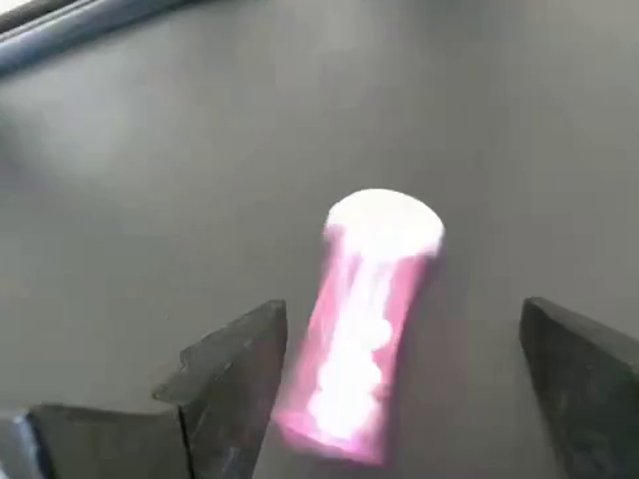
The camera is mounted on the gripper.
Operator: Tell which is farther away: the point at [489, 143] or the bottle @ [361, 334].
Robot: The point at [489, 143]
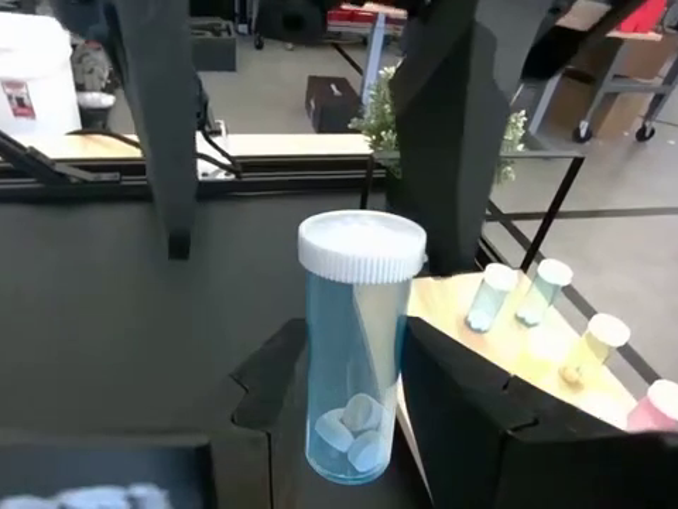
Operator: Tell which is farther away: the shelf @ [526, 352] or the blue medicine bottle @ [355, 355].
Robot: The shelf
